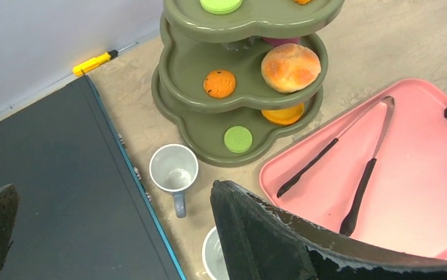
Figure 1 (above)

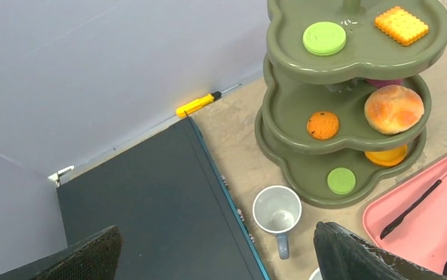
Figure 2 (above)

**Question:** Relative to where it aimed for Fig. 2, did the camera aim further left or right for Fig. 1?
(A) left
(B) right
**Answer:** B

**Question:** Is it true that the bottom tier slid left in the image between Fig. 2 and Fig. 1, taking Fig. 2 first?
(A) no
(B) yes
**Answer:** B

